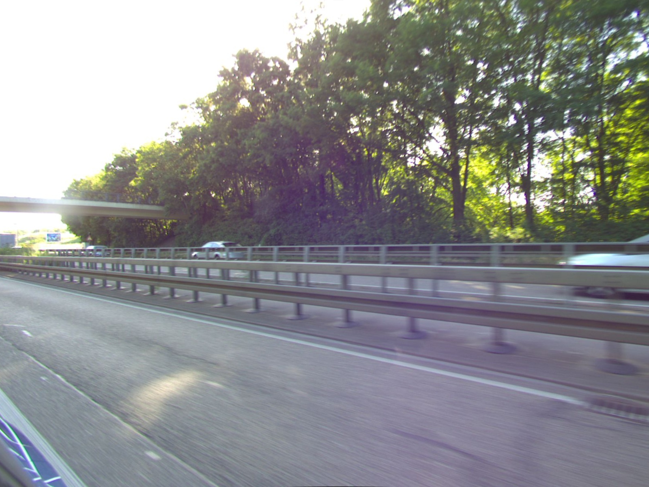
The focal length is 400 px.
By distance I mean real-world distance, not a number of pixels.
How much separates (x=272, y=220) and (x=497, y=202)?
19090mm

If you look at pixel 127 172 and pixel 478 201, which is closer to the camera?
pixel 478 201

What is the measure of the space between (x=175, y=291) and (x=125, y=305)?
1339mm

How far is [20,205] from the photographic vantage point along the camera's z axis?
135 feet

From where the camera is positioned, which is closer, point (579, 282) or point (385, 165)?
point (579, 282)

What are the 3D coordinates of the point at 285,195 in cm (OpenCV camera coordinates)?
(-364, -440, 3850)

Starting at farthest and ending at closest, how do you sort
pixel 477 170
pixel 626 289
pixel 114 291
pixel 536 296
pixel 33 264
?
1. pixel 477 170
2. pixel 33 264
3. pixel 114 291
4. pixel 536 296
5. pixel 626 289

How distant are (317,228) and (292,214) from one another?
278 cm

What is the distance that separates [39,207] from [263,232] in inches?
971

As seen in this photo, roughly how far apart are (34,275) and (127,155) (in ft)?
120

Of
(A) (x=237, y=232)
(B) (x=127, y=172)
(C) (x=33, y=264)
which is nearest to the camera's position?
(C) (x=33, y=264)

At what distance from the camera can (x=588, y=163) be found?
19483 mm

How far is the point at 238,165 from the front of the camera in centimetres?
3372

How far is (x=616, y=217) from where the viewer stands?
19587 mm

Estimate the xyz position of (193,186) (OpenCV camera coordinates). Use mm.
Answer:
(-12932, -5514, 40663)

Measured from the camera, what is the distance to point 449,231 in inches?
1005

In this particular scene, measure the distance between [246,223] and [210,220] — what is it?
14.4 meters

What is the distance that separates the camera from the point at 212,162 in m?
32.3

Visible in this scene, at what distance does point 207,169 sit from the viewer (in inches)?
1281

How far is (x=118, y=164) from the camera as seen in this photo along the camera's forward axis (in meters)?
54.3

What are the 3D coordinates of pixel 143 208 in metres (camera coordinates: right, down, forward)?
(-21.70, -4.07, 49.49)

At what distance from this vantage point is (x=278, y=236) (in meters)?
35.0

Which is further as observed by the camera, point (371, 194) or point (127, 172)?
point (127, 172)
